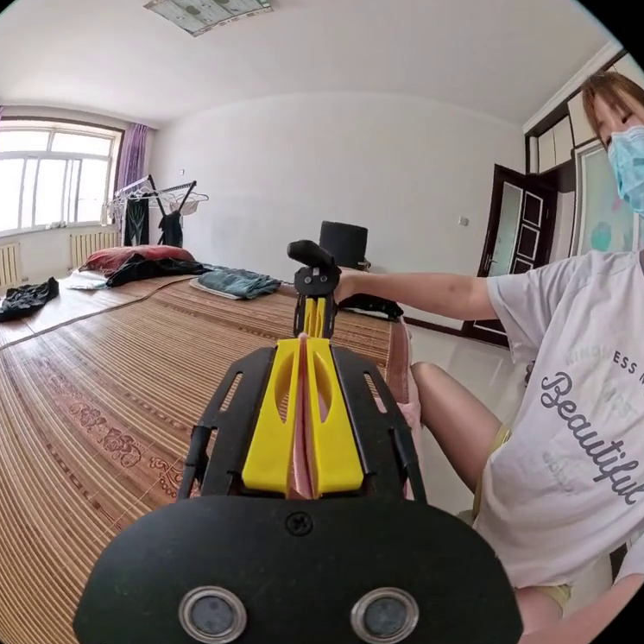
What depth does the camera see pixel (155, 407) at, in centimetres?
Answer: Depth: 48.2 centimetres.
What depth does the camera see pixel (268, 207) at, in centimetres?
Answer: Depth: 346.0 centimetres.
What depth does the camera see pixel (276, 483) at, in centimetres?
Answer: Depth: 5.8 centimetres.
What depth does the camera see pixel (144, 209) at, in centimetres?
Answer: Depth: 266.7 centimetres.
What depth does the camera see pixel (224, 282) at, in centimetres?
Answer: Depth: 126.4 centimetres.
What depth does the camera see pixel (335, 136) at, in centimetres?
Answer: Depth: 293.1 centimetres.
